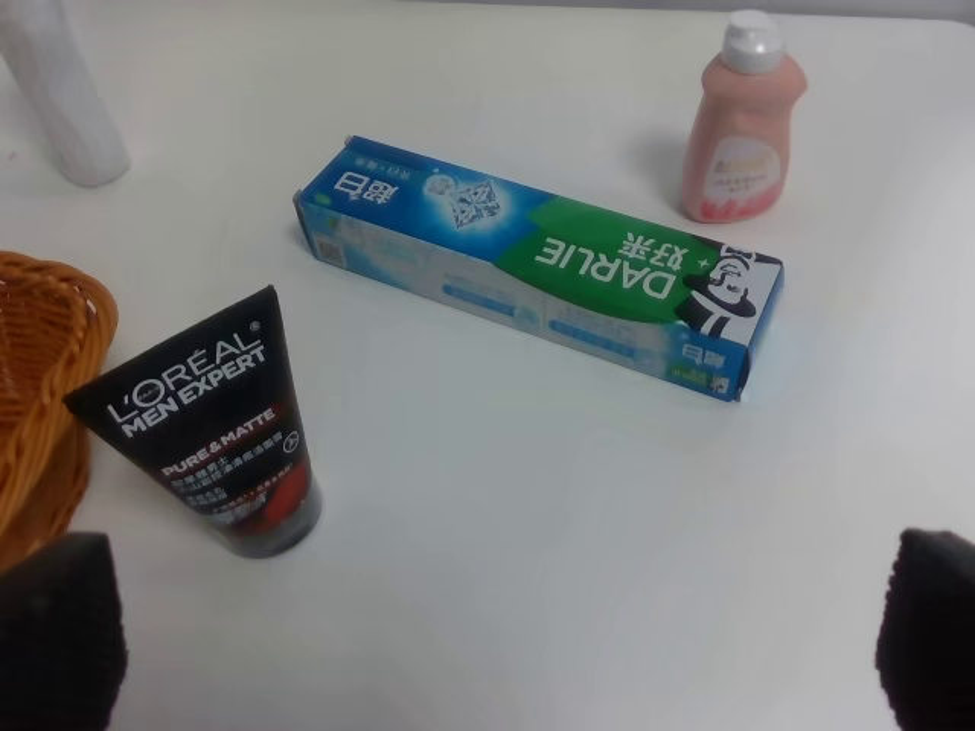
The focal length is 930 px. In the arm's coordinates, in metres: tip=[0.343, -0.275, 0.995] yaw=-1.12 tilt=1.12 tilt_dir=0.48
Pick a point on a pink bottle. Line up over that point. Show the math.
Pink bottle: pixel (742, 122)
Going straight down, the gripper lands: below the picture
Error right in the picture ≈ 0.116 m
Error up in the picture ≈ 0.316 m
Picture right, in the arm's axes = (cos(yaw), sin(yaw)) = (cos(-1.12), sin(-1.12)) = (0.436, -0.900)
Picture up, in the arm's axes = (-sin(yaw), cos(yaw)) = (0.900, 0.436)
Move = error right × picture right + error up × picture up = 0.116 × (0.436, -0.900) + 0.316 × (0.900, 0.436) = (0.335, 0.033) m
Goal = tip + move = (0.343, -0.275) + (0.335, 0.033) = (0.678, -0.242) m
Length of the move = √(0.335² + 0.033²) = 0.337 m
Lined up to begin with (within 0.02 m)? 0.337 ≥ 0.02, so no
